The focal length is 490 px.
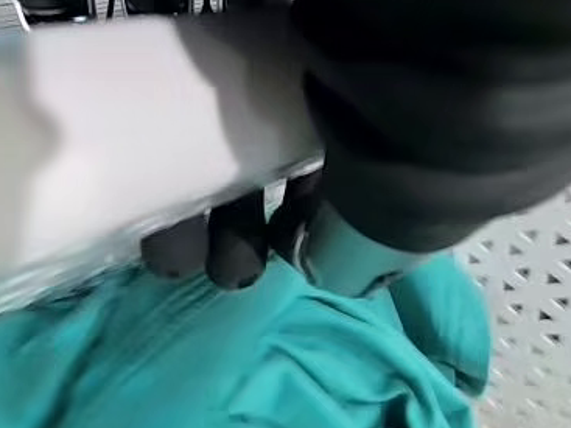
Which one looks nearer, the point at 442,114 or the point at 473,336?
the point at 442,114

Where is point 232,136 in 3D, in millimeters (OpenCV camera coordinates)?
(-9, -14, 86)

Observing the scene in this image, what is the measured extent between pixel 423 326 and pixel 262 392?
3.73 inches

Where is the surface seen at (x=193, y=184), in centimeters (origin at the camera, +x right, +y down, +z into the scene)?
(-1.6, -0.5, 8.5)

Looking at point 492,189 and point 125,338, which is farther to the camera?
point 125,338

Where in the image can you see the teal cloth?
(175, 411)

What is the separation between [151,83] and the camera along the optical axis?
0.077m

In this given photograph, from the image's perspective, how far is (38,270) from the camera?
7.6 cm

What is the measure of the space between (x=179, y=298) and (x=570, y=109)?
12.1cm

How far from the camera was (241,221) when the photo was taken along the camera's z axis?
0.124 m

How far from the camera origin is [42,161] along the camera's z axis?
0.220 ft

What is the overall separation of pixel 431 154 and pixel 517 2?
2.1 centimetres

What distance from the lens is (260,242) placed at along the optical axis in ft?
0.412

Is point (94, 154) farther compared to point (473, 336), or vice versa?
point (473, 336)

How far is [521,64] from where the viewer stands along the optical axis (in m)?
0.063

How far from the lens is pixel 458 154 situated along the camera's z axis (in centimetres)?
7.0

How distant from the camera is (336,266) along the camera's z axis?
0.105 m

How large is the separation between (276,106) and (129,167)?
3.0 cm
